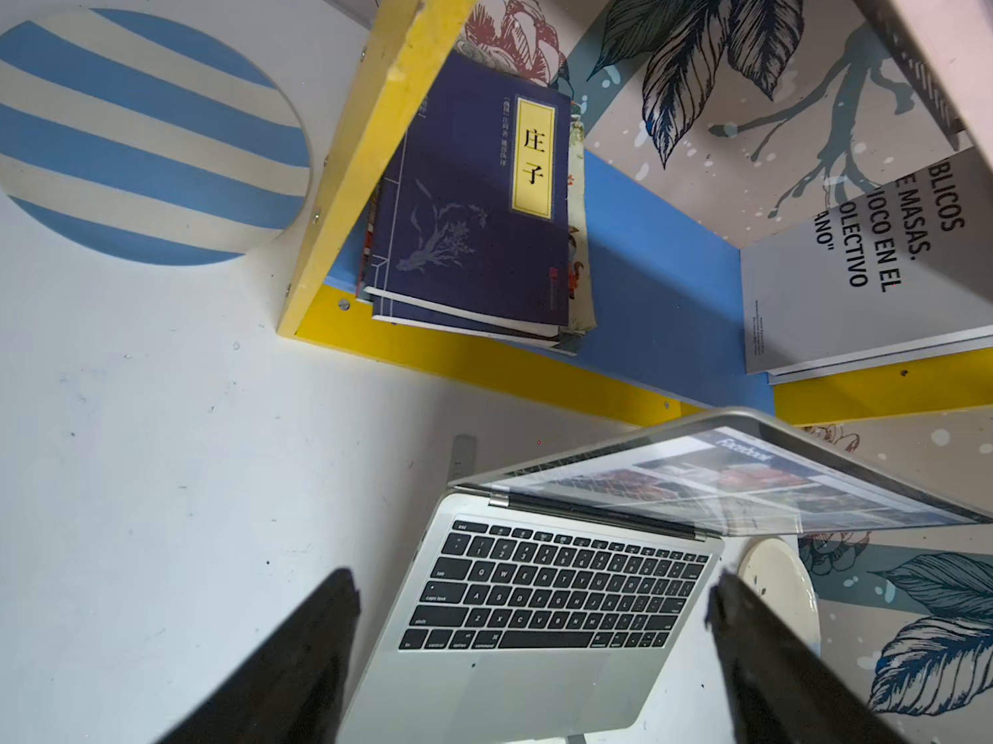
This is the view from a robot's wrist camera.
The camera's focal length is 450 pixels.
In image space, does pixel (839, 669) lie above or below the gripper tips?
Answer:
below
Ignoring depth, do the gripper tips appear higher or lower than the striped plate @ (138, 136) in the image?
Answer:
lower
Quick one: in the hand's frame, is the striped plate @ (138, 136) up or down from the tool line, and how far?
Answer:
6.3 cm up
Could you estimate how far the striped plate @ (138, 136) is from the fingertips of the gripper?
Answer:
44.3 cm
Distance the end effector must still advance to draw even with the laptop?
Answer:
18.0 cm
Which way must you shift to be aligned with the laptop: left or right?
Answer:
right
